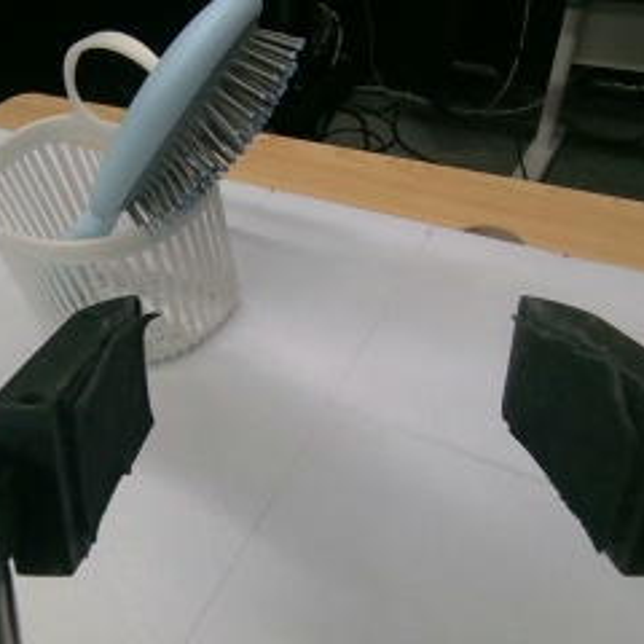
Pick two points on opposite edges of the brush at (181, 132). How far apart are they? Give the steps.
True size ≈ 4.1 cm
Endpoints: (134, 97), (227, 167)
Size in pixels = √((227 − 134)² + (167 − 97)²) = 116 px
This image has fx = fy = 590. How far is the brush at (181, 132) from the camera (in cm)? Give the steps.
Depth = focal length × true size ÷ size in pixels = 590 × 4.1 ÷ 116 = 20.9 cm
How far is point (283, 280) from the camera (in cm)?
35.3
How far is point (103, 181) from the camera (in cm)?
23.3
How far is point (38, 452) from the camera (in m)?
0.069
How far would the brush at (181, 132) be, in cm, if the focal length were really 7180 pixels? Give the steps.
Depth = focal length × true size ÷ size in pixels = 7180 × 4.1 ÷ 116 = 253.8 cm
